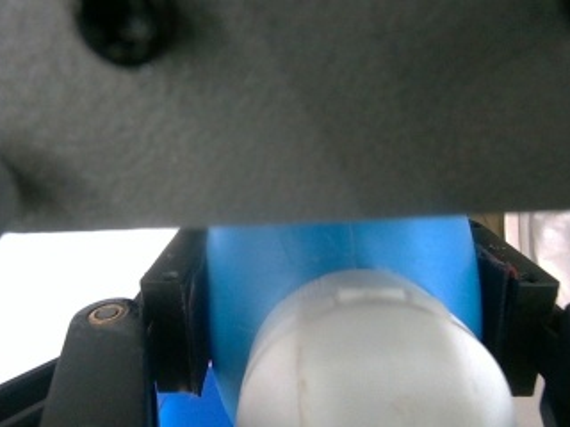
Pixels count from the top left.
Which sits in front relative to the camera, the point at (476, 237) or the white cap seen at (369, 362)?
The white cap seen at (369, 362).
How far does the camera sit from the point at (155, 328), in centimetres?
7.4 cm.
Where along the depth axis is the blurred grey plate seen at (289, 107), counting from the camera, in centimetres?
4.1 cm.
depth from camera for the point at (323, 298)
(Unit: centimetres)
6.4 cm.
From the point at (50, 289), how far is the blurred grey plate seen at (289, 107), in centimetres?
39.3 cm.
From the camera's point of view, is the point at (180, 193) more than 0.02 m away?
Yes.
